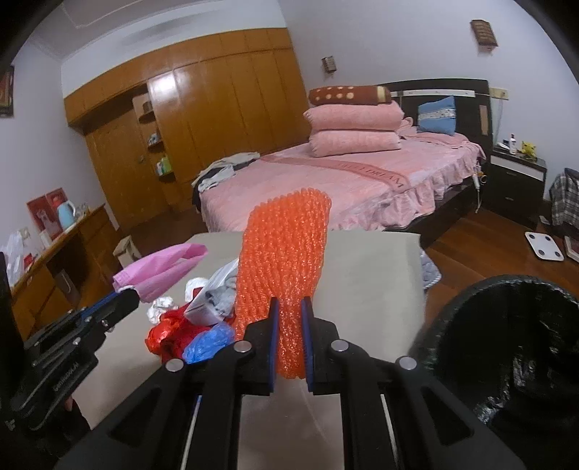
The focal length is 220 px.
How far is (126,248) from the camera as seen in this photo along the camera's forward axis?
166.1cm

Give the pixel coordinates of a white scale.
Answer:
[545, 246]

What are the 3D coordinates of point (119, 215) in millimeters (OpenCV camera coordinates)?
(-2909, -545, 2947)

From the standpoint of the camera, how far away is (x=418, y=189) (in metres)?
0.861

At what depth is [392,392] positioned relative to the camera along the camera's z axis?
6.1cm

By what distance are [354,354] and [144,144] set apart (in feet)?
12.264

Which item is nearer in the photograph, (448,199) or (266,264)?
(266,264)

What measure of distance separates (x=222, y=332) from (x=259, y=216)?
0.140 metres

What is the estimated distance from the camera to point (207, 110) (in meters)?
2.550

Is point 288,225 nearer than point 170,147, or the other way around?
point 288,225

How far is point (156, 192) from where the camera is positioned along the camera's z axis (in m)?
3.132

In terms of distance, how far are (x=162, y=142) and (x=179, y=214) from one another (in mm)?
1143

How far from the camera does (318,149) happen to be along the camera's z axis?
134.3 centimetres

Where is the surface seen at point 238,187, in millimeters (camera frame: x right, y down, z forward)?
(-286, -333, 1179)

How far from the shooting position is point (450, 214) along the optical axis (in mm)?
1054

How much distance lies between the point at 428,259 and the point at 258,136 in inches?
127.43

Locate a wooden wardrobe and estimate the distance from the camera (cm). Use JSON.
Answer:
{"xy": [203, 119], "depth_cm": 258.3}

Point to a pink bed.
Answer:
(326, 188)

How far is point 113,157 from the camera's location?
2528 millimetres

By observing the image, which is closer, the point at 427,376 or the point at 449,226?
the point at 427,376
